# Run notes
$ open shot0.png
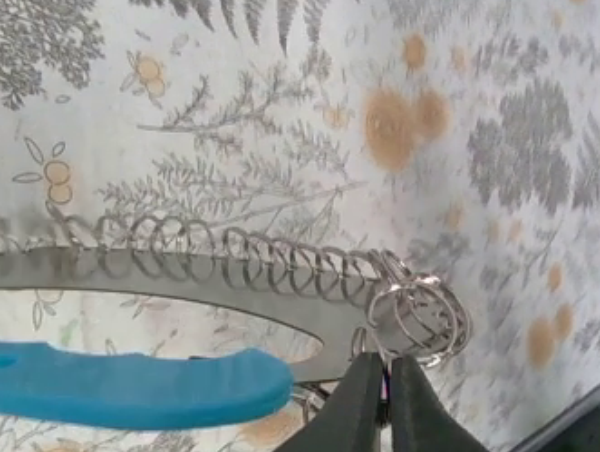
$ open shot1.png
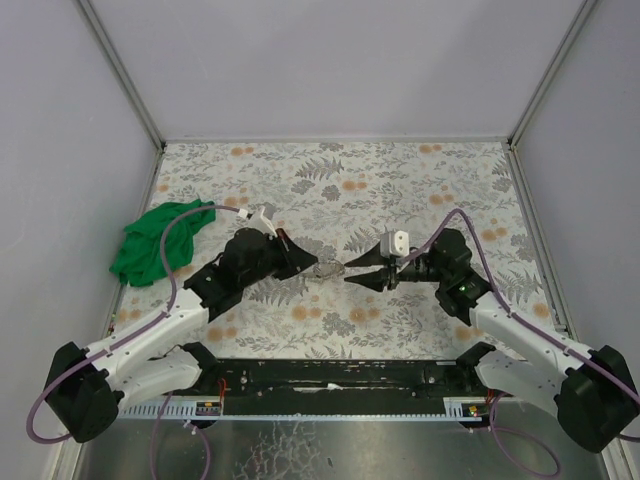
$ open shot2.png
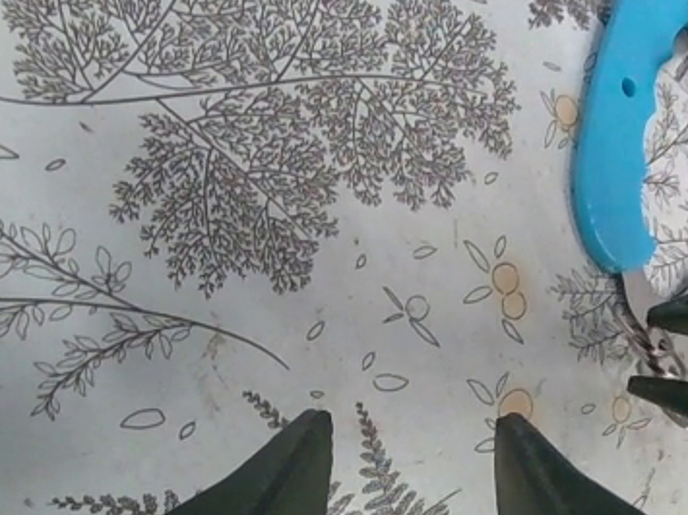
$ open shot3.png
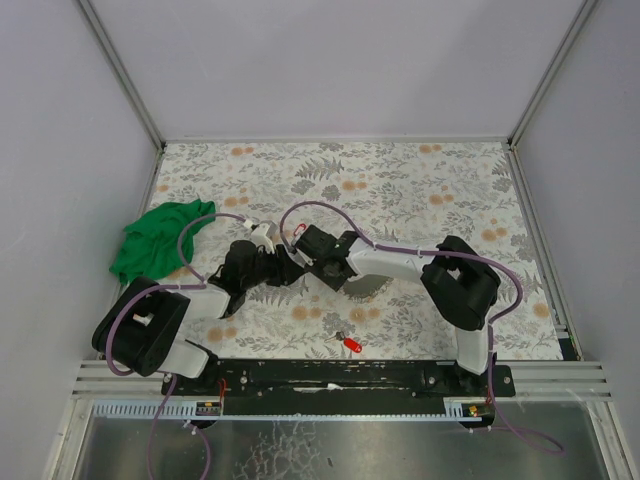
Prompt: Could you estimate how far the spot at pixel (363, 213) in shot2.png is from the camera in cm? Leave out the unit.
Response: 18.9

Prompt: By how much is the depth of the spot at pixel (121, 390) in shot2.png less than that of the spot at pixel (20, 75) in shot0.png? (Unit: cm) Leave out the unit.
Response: 12.6

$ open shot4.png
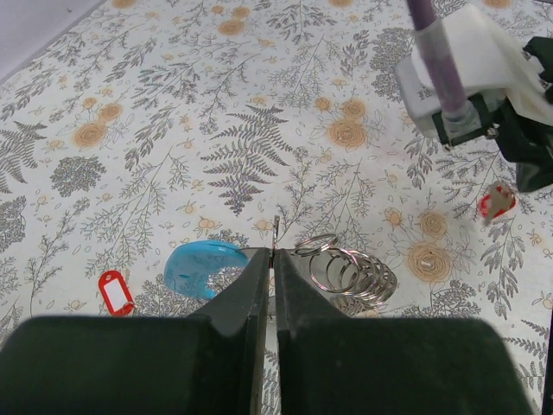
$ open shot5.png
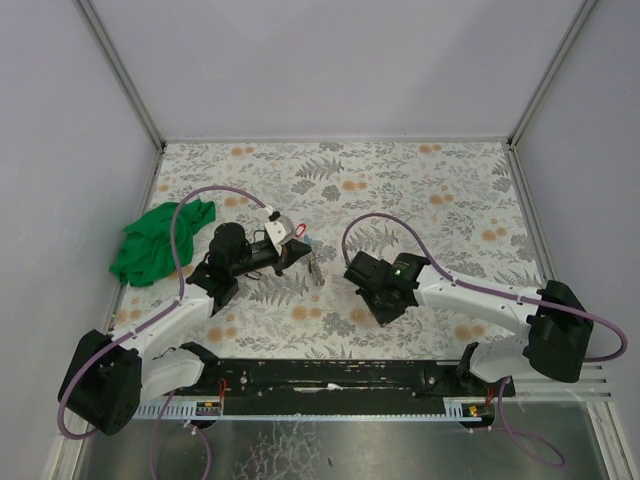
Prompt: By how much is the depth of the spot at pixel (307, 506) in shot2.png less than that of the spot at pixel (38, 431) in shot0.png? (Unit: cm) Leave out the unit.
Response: 16.0

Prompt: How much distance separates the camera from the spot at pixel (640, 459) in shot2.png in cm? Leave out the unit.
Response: 22.1

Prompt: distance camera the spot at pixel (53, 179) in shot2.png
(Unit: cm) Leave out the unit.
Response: 15.7

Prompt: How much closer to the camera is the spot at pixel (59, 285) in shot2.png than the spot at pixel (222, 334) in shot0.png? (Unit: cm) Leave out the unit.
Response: 17.7

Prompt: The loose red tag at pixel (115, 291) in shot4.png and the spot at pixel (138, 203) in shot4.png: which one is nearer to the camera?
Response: loose red tag at pixel (115, 291) in shot4.png

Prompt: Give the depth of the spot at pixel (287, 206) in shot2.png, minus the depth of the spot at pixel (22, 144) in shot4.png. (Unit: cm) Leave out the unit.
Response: -22.6

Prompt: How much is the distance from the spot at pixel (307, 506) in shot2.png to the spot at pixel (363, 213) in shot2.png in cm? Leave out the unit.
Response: 8.9

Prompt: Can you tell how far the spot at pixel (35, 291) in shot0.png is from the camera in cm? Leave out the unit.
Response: 27.8

